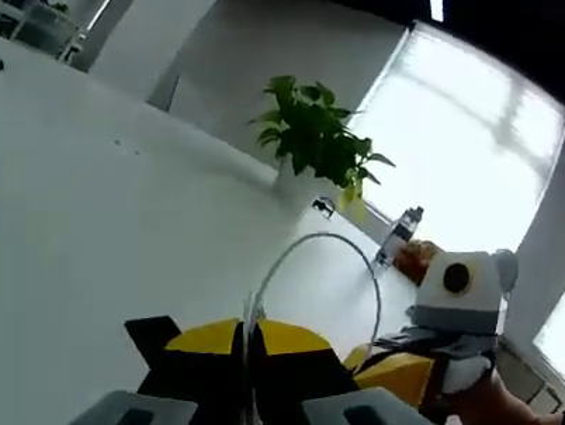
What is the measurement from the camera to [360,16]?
2.41 metres

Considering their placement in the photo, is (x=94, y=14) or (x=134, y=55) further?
(x=94, y=14)

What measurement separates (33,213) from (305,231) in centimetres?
58.9

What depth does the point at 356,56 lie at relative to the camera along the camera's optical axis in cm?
240.6

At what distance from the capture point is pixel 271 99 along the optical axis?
107.66 inches

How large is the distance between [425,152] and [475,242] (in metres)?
0.81

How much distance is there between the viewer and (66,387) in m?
0.08

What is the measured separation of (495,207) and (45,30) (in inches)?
132.34

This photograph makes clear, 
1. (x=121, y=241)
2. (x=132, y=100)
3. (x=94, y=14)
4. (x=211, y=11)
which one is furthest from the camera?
(x=94, y=14)

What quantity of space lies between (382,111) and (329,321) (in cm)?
236.9

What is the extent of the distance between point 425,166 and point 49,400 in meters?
2.44

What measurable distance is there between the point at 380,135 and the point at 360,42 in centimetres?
94.0

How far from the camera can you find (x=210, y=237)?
0.32 metres

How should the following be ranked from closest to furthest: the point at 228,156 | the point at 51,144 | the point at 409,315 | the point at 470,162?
1. the point at 51,144
2. the point at 409,315
3. the point at 228,156
4. the point at 470,162

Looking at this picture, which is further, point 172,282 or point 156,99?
point 156,99

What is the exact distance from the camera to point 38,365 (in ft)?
0.26

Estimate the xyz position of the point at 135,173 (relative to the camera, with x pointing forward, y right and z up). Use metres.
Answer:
(0.332, -0.180, 0.046)

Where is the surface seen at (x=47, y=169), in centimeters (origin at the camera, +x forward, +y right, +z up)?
(19.7, -20.4, 3.3)

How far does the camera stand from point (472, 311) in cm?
17.8

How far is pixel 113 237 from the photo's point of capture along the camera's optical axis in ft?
0.65

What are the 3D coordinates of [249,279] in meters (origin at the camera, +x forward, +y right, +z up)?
(0.296, -0.032, -0.068)

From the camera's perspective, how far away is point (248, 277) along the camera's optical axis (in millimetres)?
296
